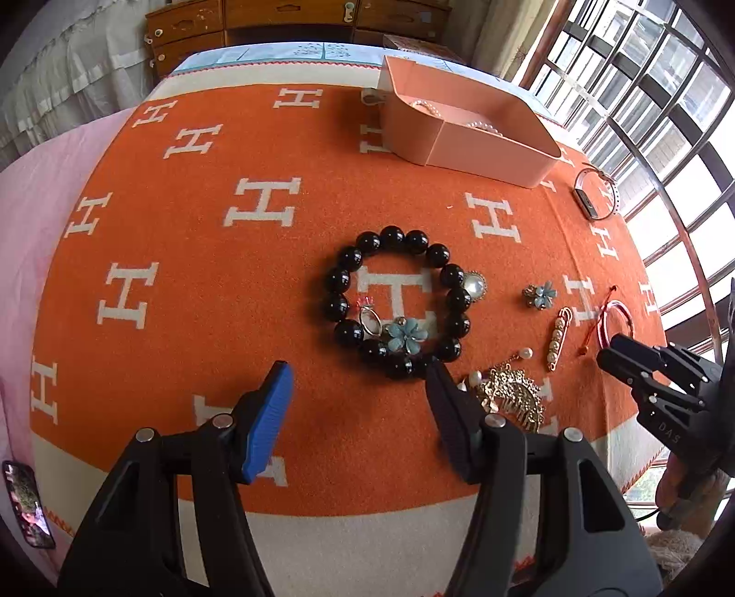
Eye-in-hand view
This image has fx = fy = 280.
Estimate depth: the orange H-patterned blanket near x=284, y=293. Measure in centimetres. 15.4 cm
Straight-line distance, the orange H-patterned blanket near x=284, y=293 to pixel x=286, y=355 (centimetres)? 3.5 cm
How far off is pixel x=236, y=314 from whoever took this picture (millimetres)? 145 mm
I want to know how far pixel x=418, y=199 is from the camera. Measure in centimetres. 19.7 cm
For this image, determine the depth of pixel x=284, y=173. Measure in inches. 7.5 in
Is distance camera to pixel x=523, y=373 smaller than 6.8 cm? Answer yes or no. no
